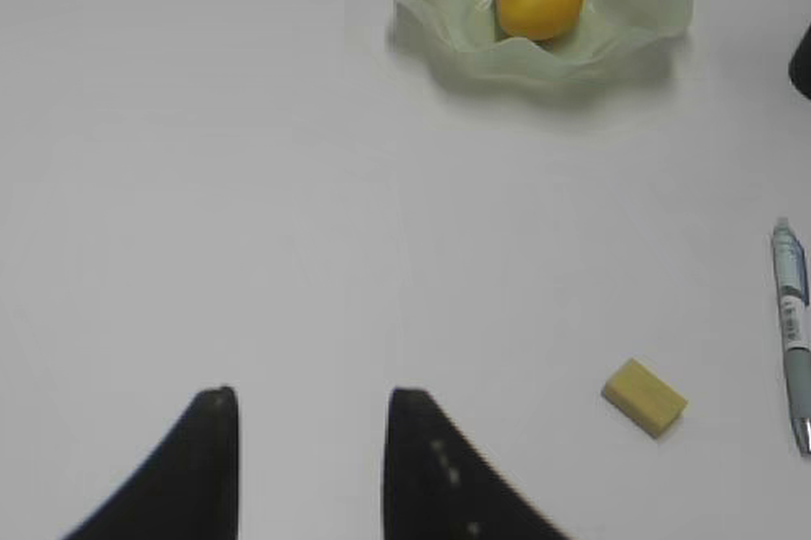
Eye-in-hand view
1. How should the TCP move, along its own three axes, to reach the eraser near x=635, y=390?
right: 0.158 m, down: 0.131 m, forward: 0.232 m
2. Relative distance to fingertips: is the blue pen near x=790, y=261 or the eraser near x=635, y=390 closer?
the eraser
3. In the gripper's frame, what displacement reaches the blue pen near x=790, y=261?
right: 0.263 m, down: 0.095 m, forward: 0.304 m
